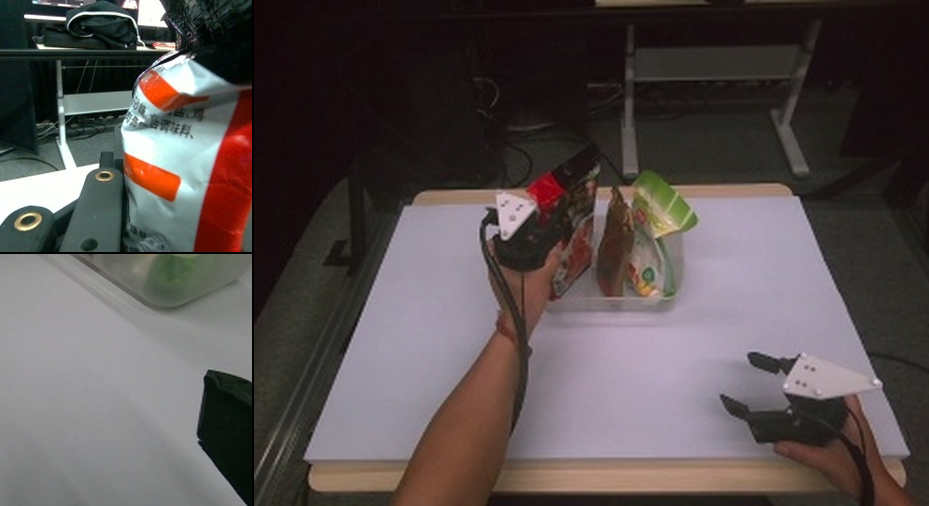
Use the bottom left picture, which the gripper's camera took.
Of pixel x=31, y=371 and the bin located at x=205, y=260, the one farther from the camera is the bin located at x=205, y=260.
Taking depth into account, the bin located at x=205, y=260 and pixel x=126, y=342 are 8.2cm apart.
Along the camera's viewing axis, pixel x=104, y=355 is 21.2cm out.
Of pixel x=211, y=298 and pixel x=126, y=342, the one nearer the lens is pixel x=126, y=342.
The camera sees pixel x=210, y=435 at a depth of 10.4cm.
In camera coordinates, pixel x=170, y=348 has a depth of 23.2cm.
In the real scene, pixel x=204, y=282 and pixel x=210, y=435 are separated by 19.0cm, point to point.
